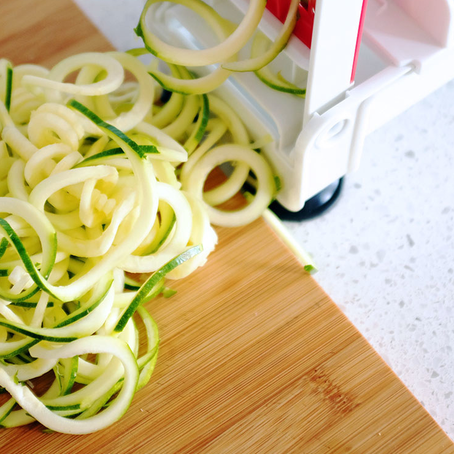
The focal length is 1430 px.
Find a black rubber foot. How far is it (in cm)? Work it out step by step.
Pixel: (311, 204)
Edge pixels: (278, 218), (340, 192)
Size in the image = √((340 − 278)² + (218 − 192)²) = 67 px
True size ≈ 3.0 cm
Distance from the camera = focal length × true size ÷ size in the image = 1430 × 3.0 ÷ 67 = 64.0 cm
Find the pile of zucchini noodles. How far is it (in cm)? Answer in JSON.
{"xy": [70, 193], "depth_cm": 55.5}
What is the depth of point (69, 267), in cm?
55.8
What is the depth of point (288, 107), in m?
0.578
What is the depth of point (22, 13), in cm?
66.4
